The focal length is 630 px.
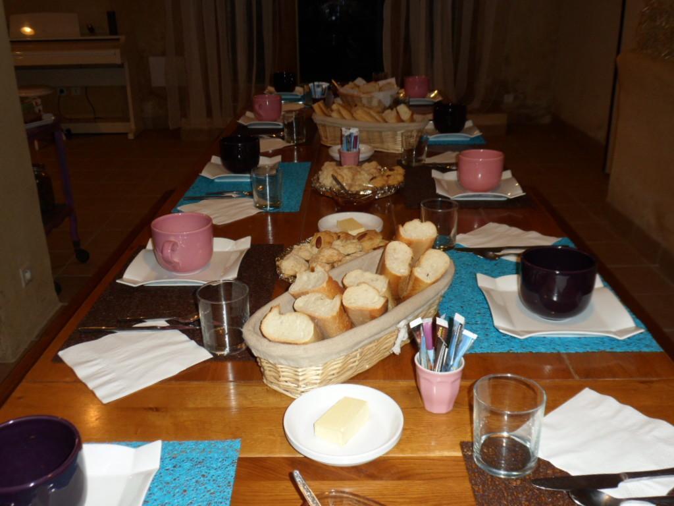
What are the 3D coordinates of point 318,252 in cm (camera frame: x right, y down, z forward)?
(-3, 0, 115)

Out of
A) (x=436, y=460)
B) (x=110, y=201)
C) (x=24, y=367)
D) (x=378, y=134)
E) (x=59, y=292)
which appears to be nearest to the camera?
(x=436, y=460)

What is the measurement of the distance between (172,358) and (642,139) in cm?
295

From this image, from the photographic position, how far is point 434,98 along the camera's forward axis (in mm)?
2887

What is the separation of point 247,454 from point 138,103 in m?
5.49

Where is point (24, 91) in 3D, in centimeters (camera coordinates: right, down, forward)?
(-258, -133, 519)

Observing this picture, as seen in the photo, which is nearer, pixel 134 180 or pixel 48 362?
pixel 48 362

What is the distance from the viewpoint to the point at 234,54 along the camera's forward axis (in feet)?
18.3

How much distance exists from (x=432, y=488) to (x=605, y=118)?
4.52 metres

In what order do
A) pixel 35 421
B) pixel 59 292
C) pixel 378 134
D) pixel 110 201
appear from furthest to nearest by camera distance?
1. pixel 110 201
2. pixel 59 292
3. pixel 378 134
4. pixel 35 421

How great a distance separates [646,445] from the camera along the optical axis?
2.52ft

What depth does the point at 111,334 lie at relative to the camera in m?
1.03

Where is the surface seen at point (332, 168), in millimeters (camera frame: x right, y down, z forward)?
(-11, -226, 1676)

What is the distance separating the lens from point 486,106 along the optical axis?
5.66 metres

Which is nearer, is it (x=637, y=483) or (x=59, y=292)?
(x=637, y=483)

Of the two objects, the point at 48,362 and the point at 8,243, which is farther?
the point at 8,243

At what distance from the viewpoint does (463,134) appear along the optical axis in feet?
7.46

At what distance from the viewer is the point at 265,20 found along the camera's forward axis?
17.6 feet

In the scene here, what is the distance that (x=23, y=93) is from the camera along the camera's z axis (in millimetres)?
5184

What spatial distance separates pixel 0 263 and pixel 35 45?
3.82 m

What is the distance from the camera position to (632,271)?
9.84ft

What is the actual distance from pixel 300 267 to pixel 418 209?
1.74 feet

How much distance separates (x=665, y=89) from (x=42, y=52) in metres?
4.68
